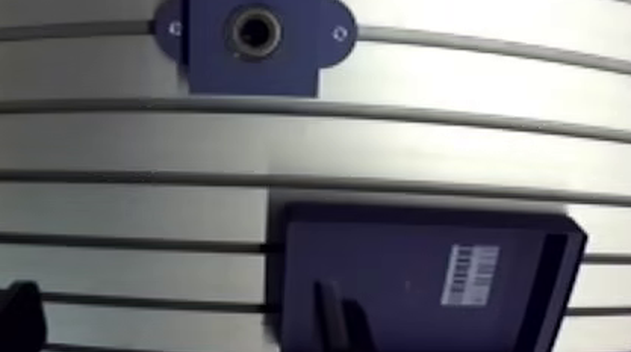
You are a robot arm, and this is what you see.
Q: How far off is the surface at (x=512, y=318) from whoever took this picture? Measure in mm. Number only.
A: 420
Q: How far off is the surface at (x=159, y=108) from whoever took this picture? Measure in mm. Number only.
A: 362
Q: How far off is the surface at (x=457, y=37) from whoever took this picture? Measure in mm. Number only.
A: 355
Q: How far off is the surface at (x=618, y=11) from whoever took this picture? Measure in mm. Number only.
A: 345
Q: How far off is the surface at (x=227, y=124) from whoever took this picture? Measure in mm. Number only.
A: 362
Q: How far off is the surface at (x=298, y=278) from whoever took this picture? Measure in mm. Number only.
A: 390
